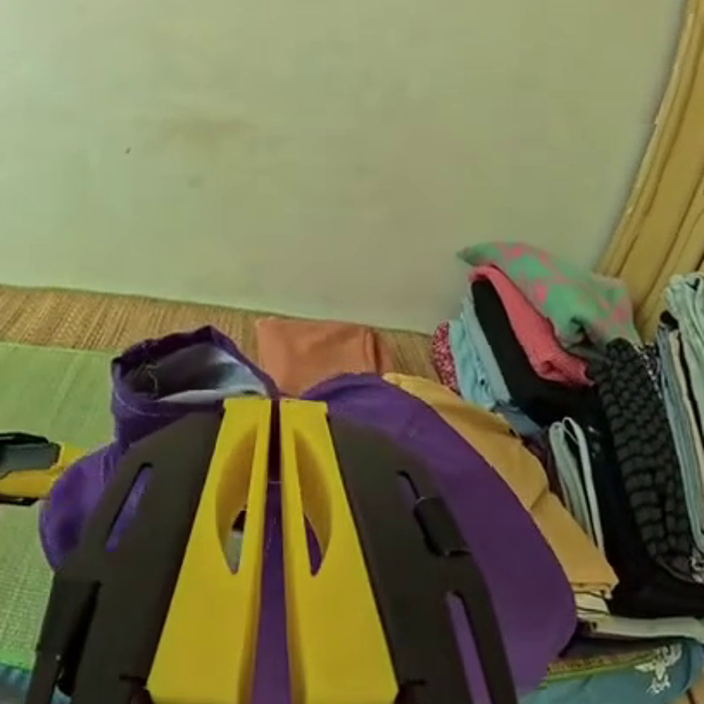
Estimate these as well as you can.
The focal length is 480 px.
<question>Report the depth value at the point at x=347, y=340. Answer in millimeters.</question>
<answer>1121</answer>
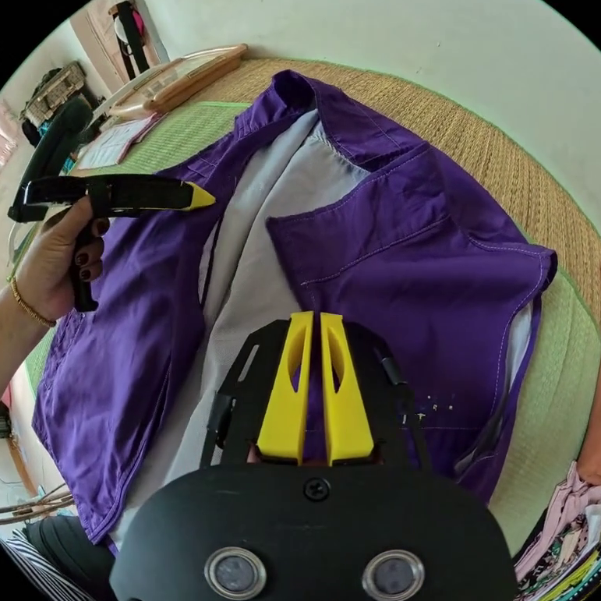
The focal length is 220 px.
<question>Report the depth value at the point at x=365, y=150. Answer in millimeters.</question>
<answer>222</answer>
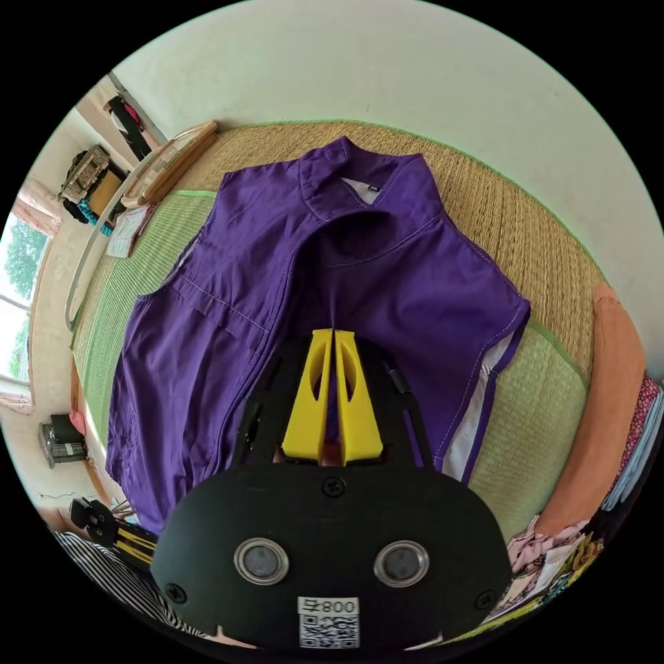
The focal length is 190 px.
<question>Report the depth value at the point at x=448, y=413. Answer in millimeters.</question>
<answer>164</answer>
